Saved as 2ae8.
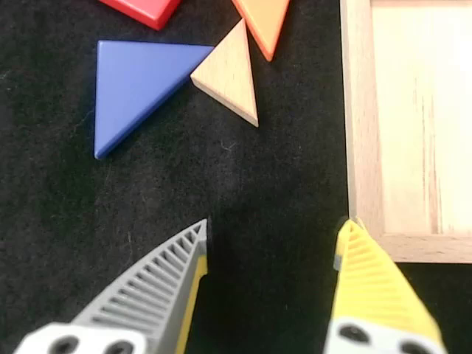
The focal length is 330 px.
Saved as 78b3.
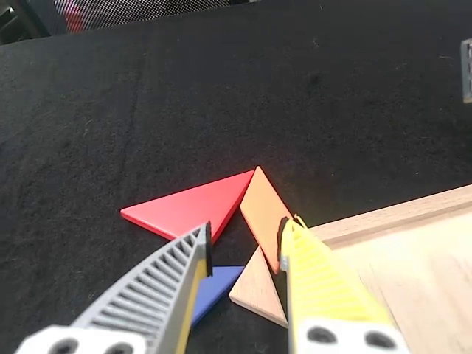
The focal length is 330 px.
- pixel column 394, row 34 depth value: 31.6 cm
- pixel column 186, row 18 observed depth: 39.1 cm
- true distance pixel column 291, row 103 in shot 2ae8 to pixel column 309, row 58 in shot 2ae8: 2.1 cm
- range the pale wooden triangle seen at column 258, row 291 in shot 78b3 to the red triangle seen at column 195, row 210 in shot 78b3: 6.2 cm
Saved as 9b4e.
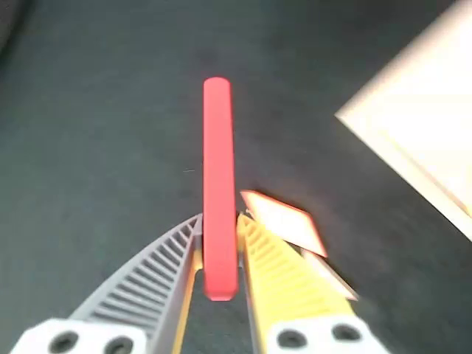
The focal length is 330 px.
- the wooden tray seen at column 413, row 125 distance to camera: 22.1 cm
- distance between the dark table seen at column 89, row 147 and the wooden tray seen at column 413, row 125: 26.3 cm
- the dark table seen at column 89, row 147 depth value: 30.8 cm
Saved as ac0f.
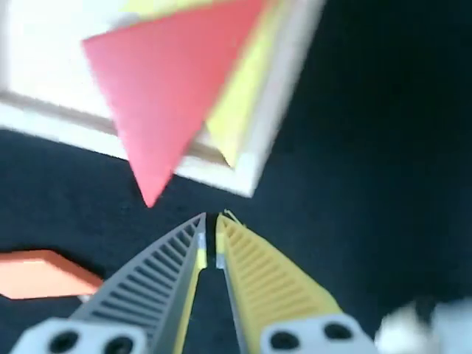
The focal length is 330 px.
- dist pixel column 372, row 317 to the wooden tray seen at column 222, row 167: 12.5 cm
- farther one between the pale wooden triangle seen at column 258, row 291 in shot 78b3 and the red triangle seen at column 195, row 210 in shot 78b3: the red triangle
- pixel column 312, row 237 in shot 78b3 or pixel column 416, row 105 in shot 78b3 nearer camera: pixel column 312, row 237 in shot 78b3
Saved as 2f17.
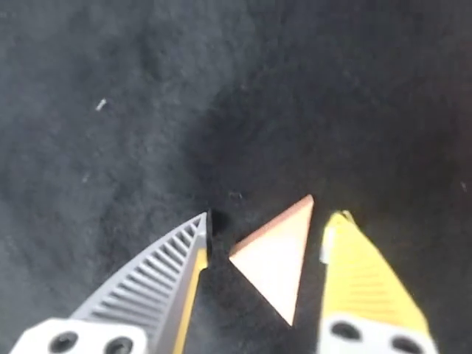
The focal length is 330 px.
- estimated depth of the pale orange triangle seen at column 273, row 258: 11.5 cm
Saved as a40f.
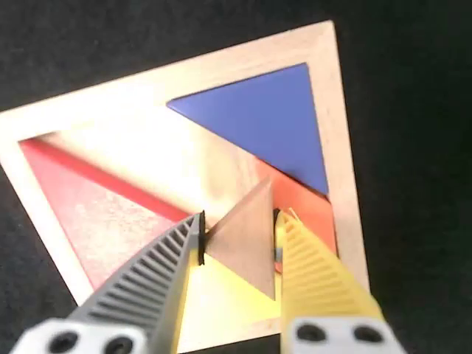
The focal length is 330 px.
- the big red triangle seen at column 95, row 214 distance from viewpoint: 13.2 cm
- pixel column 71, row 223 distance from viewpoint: 13.3 cm
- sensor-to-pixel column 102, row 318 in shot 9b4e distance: 8.0 cm
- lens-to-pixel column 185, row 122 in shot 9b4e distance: 27.5 cm
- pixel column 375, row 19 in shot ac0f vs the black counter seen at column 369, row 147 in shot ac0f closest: pixel column 375, row 19 in shot ac0f
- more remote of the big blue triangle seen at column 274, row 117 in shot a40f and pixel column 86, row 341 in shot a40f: the big blue triangle seen at column 274, row 117 in shot a40f
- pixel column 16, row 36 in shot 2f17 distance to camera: 9.7 cm
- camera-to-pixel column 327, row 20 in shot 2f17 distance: 9.3 cm
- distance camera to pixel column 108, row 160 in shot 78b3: 25.7 cm
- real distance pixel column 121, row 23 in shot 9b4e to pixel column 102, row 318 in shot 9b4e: 26.7 cm
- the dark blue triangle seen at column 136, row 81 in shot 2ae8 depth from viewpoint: 13.3 cm
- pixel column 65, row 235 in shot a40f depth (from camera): 13.5 cm
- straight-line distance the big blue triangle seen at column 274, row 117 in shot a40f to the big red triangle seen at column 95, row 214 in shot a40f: 7.8 cm
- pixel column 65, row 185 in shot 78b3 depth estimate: 24.7 cm
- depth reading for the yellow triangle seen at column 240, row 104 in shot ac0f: 13.3 cm
